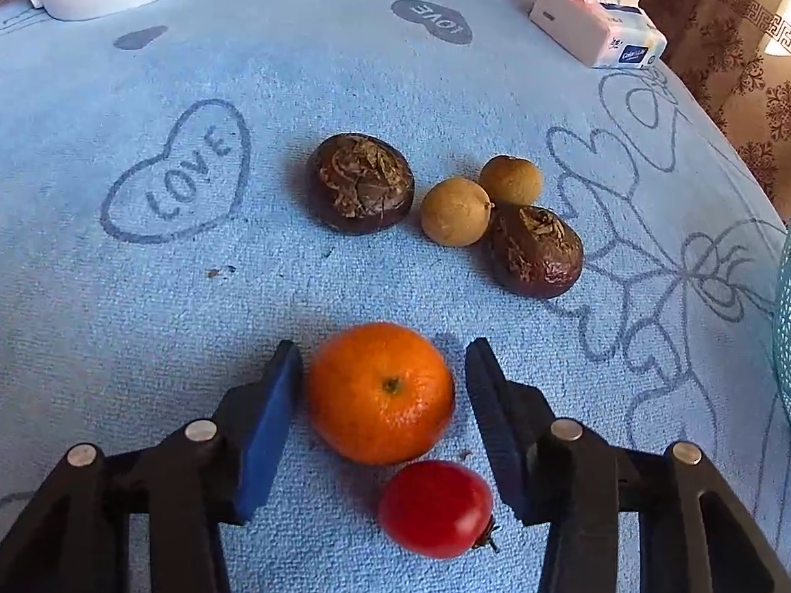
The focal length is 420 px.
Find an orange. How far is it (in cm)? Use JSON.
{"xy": [378, 389], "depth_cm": 9.5}
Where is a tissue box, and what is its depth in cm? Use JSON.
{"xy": [602, 34], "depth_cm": 29.6}
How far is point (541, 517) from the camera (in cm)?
6.2
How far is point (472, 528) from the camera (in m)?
0.083
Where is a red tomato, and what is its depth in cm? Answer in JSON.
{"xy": [435, 507], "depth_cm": 8.6}
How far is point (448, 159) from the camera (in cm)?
19.3
